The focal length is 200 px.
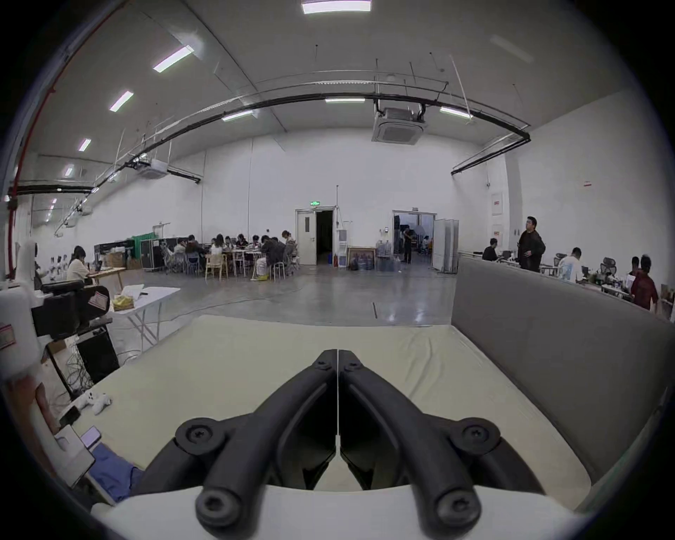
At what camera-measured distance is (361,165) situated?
22.040 feet

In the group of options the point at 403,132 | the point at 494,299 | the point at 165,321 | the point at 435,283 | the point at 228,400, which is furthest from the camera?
the point at 435,283

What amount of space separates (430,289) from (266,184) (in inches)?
266.39

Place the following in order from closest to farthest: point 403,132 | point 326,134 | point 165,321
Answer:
point 165,321, point 403,132, point 326,134

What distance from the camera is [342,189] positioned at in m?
6.938

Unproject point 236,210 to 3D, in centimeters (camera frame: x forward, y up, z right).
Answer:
(723.6, 243.3, -410.3)

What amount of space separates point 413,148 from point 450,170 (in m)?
1.725

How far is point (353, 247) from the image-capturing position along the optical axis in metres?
6.921

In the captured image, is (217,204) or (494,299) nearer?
(494,299)

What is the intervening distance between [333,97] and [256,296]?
3.988 m

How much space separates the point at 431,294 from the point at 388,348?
3326 millimetres

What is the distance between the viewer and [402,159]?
21.538ft

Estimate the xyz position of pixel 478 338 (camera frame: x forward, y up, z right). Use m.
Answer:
(0.945, -0.403, 0.831)

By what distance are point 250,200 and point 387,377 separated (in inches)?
314.88

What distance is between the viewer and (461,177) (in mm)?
6454

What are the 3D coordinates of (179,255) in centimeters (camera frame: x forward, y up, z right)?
(500.7, 48.0, -494.8)

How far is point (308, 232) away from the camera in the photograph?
7302 millimetres

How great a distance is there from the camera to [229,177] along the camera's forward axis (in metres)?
6.969

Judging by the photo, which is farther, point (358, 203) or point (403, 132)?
point (358, 203)

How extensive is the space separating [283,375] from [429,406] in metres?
0.630

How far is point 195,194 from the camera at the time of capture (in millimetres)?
7145

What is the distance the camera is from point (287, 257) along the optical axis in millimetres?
5468

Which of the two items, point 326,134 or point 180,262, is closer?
point 180,262
